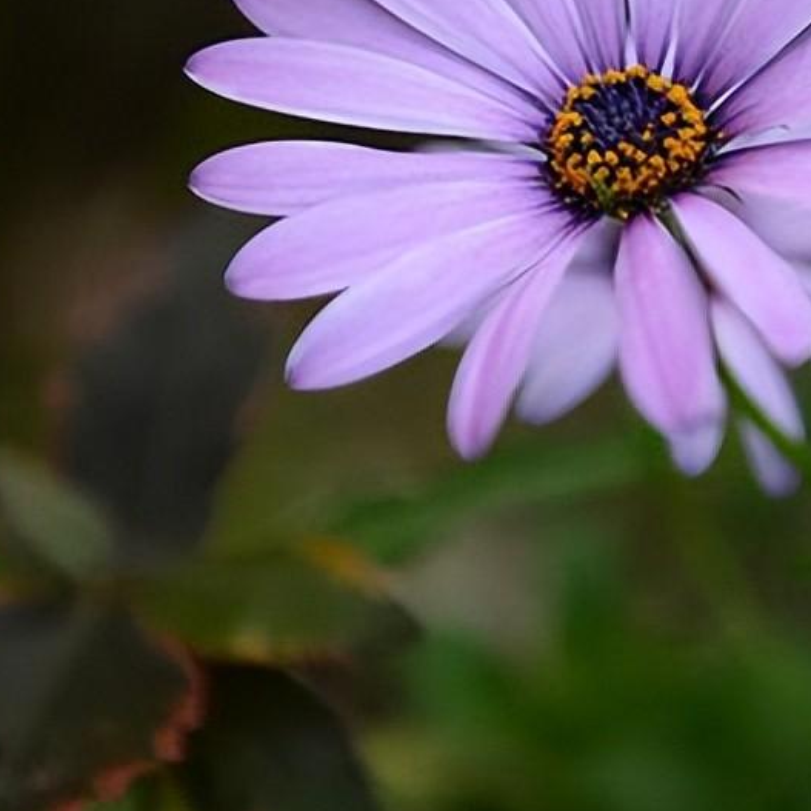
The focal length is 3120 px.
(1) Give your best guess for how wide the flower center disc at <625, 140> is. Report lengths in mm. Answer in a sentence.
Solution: Side to side, the width of the flower center disc at <625, 140> is about 12 millimetres.
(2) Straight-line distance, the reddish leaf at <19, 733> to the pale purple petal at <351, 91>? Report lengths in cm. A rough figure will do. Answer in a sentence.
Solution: Going straight from the reddish leaf at <19, 733> to the pale purple petal at <351, 91> covers 6 centimetres.
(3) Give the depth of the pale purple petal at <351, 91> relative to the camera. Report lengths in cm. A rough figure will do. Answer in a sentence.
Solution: The z-distance from the camera to the pale purple petal at <351, 91> is 22 centimetres.
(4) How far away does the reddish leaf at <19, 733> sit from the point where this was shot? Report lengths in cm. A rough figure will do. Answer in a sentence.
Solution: The reddish leaf at <19, 733> has a depth from the camera of 23 centimetres.
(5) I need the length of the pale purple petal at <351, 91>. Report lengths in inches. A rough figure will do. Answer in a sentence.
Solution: The real-world length of the pale purple petal at <351, 91> comes to approximately 1 inch.
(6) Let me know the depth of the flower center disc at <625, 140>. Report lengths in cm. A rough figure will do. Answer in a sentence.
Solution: The camera is separated from the flower center disc at <625, 140> by 22 centimetres.
